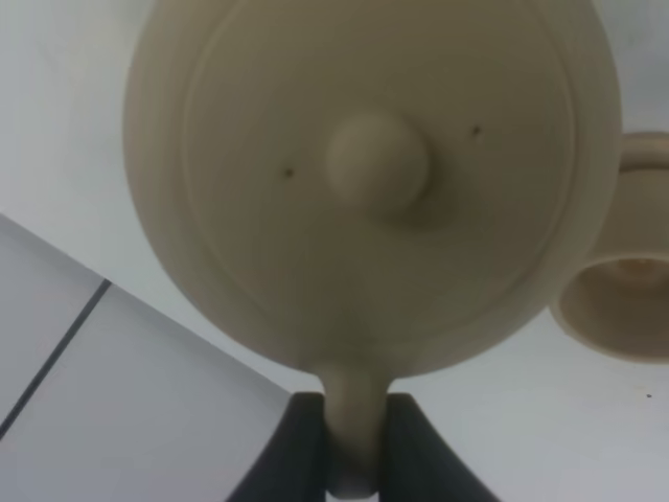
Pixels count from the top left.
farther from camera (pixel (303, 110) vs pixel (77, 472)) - pixel (77, 472)
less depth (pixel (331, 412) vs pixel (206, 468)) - pixel (331, 412)
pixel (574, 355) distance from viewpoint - 11.4 inches
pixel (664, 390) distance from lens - 11.3 inches
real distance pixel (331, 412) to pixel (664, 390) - 9.4 inches
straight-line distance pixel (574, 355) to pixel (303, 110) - 9.1 inches
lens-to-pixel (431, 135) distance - 4.0 inches
